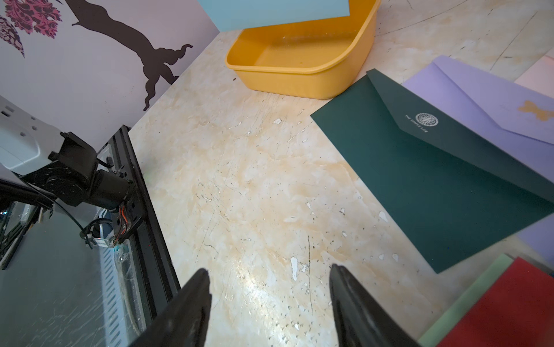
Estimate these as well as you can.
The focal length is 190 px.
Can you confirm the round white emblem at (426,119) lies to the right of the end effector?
Yep.
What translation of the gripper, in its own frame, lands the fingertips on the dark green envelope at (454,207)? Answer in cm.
16.6cm right, then 2.2cm down, then 8.1cm forward.
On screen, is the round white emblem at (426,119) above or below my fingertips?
Above.
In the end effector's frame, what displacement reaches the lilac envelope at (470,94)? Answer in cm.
21.8cm right, then 5.9cm up, then 16.2cm forward.
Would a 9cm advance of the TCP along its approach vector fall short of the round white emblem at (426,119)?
Yep.
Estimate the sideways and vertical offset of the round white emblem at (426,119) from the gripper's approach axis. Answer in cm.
16.8cm right, then 3.6cm up.
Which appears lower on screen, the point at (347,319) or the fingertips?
The point at (347,319).
